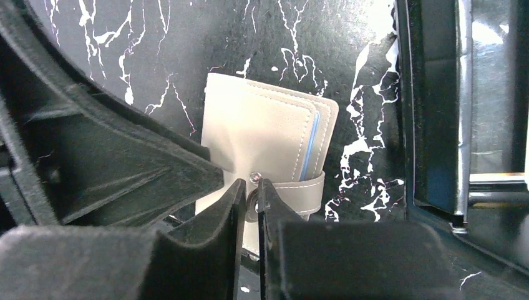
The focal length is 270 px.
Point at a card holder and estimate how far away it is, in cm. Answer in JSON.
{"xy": [269, 126], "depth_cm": 15.6}
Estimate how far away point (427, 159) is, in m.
0.113
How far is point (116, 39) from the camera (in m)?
0.197
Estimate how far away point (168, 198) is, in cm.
13.7
